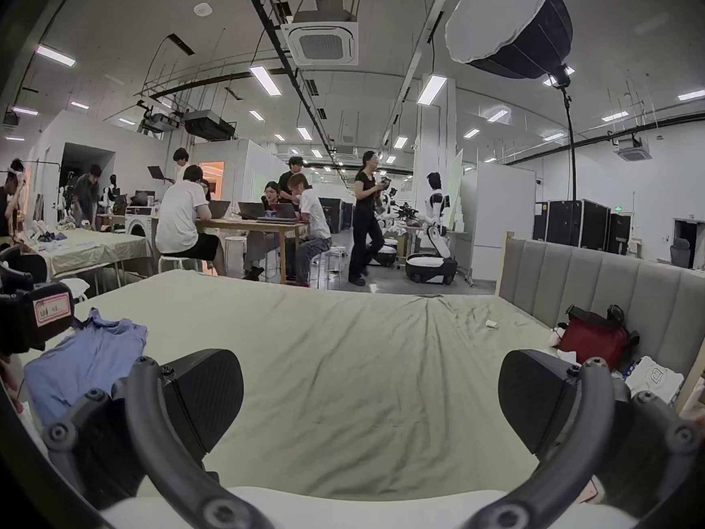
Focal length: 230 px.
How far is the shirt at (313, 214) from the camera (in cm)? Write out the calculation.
Real size ≈ 54.7 cm
Edge pixels: (304, 190), (322, 238)
Size in the image = √((322 − 304)² + (238 − 190)²) = 51 px
Distance = focal length × real size / size in the image = 230 × 54.7 / 51 = 246.7 cm
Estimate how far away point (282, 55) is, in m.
2.918
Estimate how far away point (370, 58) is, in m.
4.679
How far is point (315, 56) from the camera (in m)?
2.684
